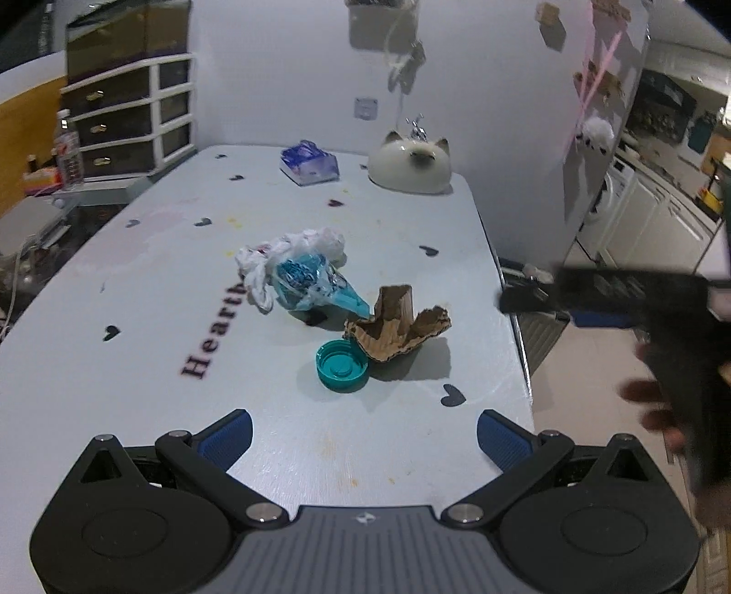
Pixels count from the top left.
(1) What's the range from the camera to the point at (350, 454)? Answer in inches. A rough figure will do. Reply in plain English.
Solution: The point at (350, 454) appears at a camera distance of 11 inches.
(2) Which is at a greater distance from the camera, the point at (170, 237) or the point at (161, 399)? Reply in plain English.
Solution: Seen from the camera, of the point at (170, 237) and the point at (161, 399) the further one is the point at (170, 237).
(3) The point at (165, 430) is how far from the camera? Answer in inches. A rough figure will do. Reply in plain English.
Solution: The photo places the point at (165, 430) at a depth of 10 inches.
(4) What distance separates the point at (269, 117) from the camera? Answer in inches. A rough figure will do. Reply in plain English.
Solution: In this image, the depth of the point at (269, 117) is roughly 29 inches.
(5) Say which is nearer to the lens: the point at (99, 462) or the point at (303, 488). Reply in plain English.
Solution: Comparing the point at (99, 462) and the point at (303, 488), the smaller distance from the camera belongs to the point at (99, 462).
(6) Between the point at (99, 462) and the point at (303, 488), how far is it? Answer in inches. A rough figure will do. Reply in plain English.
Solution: The distance of the point at (303, 488) from the point at (99, 462) is about 8 inches.
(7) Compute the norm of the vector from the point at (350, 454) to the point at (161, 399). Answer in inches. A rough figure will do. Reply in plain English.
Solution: A string stretched from the point at (350, 454) to the point at (161, 399) would measure 7 inches.
